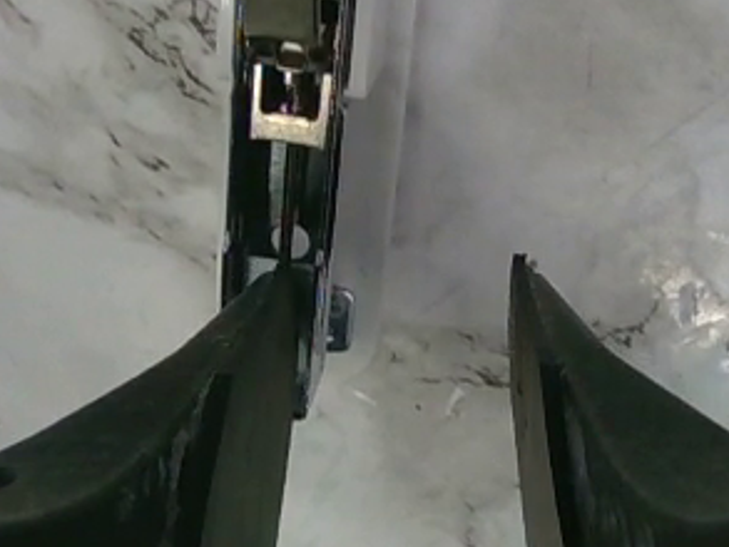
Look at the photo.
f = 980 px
Input: Depth to the spot at (690,421), please. [centimeters] Return JSON.
Output: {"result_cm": 8.9}
Input: What depth would a depth sensor at the camera report for the spot at (461,292)? [centimeters] Return JSON.
Output: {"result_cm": 17.9}
Input: camera to the spot at (339,1) distance pls
[centimeters] Return JSON.
Output: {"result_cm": 12.5}
Input: How long would a straight line from the spot at (421,234) to the spot at (690,421) be? [centimeters] Return JSON.
Output: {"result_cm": 9.0}
Input: What's the distance from my viewpoint to the spot at (558,98)? [centimeters] Return JSON.
Output: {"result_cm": 15.8}
